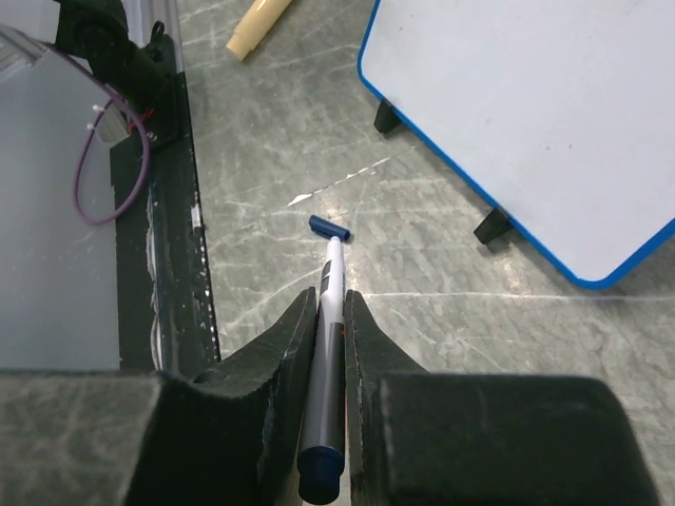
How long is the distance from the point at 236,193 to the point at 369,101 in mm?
171

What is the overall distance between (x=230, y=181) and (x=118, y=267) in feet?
0.538

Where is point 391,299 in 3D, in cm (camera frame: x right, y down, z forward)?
(3.9, 4.1, 34.6)

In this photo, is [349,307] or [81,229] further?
[81,229]

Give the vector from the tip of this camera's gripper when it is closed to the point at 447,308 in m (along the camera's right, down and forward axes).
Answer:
(0.086, 0.027, 0.178)

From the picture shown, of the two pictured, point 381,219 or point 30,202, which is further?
point 30,202

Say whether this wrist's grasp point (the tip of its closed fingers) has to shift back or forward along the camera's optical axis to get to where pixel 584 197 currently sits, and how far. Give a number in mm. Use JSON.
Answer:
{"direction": "forward", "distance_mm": 115}

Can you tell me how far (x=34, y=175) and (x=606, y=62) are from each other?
2.334ft

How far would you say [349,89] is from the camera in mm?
441

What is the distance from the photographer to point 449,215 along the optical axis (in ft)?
1.156

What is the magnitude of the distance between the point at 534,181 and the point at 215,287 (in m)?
0.305

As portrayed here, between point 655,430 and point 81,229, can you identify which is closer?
point 655,430

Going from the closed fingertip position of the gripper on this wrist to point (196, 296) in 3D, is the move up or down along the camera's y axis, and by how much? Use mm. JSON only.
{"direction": "down", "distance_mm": 28}

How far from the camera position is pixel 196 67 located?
55.4 centimetres

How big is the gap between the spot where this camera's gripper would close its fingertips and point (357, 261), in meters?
0.221

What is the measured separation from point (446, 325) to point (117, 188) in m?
0.438

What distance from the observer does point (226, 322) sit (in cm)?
39.8

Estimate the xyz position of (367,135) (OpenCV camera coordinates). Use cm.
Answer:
(2.2, -11.5, 41.2)

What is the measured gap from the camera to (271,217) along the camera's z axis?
421 millimetres

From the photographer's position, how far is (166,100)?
1.755 feet

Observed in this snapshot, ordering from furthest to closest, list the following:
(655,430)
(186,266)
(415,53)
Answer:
(186,266) > (415,53) > (655,430)

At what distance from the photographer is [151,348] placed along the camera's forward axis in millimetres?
416

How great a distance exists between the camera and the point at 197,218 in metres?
0.457

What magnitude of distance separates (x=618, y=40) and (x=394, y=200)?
0.196 meters

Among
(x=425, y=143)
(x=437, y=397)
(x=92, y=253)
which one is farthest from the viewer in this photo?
(x=92, y=253)

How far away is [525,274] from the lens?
1.031ft

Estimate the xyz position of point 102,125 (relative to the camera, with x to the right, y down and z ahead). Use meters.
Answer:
(-0.342, -0.176, 0.578)
